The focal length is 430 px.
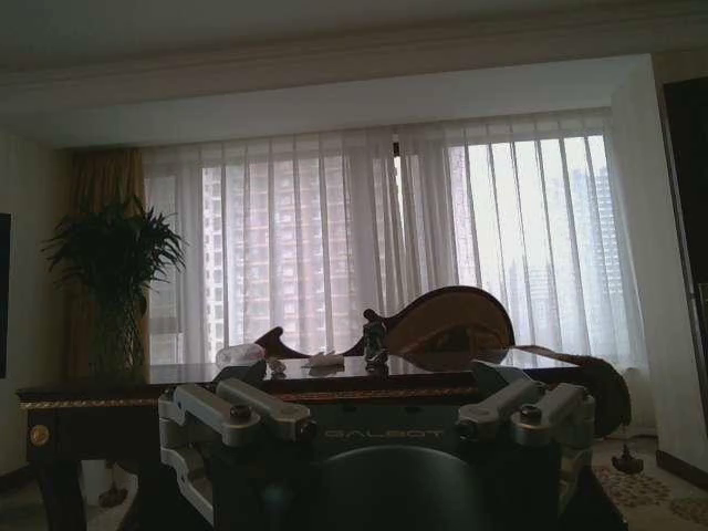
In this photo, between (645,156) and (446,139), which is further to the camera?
(446,139)

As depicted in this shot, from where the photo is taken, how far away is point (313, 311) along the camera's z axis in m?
3.063

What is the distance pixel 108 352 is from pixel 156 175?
147.2 cm

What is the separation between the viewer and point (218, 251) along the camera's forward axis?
3174 millimetres

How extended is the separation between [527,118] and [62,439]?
10.601 ft

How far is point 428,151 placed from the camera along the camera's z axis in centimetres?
314.9

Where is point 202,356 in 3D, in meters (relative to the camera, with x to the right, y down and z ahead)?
(-1.038, 0.628, 3.066)

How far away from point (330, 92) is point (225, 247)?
136.8 cm

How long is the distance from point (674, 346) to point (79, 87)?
137.26 inches

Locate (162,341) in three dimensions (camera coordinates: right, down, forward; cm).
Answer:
(-137.3, 53.5, 316.4)

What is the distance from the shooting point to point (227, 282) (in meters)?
3.133

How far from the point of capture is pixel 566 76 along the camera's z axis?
2.375 meters

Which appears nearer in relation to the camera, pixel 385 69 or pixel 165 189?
pixel 385 69

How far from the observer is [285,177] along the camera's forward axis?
3.189 metres

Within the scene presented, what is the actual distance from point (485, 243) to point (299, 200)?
135.7 cm

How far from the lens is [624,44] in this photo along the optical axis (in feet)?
7.187

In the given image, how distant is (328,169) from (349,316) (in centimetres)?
108.0

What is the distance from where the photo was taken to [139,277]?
2.519 meters

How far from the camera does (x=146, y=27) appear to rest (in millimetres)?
2136

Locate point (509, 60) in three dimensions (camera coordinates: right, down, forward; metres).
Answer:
(0.832, -1.083, 2.238)

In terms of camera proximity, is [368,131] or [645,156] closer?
[645,156]
